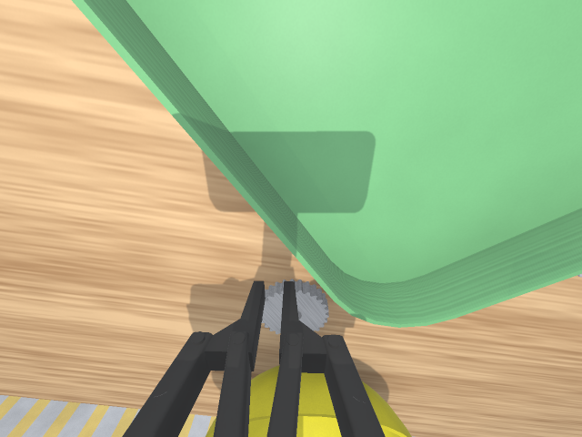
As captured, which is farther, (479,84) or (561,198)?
(561,198)

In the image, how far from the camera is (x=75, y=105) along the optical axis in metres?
0.10

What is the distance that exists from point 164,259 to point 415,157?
14.5 cm

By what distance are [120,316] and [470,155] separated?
0.766ft

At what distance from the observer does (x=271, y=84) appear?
87mm

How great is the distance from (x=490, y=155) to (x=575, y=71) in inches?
1.39

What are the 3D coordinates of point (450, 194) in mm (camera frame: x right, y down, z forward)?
(76, -12, 107)

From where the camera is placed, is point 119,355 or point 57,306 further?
point 119,355

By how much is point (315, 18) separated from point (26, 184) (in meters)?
0.16

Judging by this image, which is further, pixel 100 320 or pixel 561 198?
pixel 100 320

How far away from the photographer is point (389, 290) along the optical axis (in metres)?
0.13

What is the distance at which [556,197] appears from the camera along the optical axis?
106 millimetres

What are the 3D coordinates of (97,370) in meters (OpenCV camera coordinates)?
(-0.171, 0.134, 0.198)

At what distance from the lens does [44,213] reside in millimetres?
121

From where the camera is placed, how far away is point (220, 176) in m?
0.11

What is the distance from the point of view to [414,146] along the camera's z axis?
0.316ft

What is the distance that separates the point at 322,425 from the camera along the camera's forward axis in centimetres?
21.0
